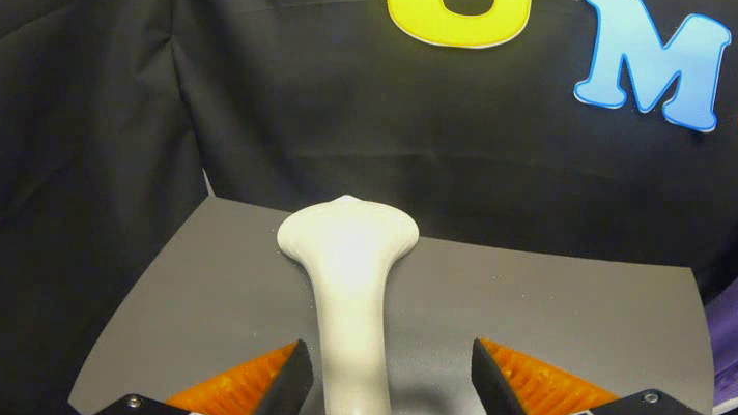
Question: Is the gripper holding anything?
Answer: No, the gripper's fingers are open and don't appear to be holding anything.

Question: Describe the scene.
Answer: A smooth, off-white object with a wide, rounded end and a long, narrower shaft lies on a grey surface. Behind it hangs dark fabric with a yellow shape and a light blue letter on it. Two orange-and-black gripper fingers reach in from the bottom of the view.

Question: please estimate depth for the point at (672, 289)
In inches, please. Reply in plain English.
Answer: 8.7 in from the camera.

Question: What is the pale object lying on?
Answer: The pale object is lying on a flat grey surface.

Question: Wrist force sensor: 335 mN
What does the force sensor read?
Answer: 335 mN

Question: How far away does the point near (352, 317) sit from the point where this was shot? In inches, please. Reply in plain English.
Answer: 8.5 in.

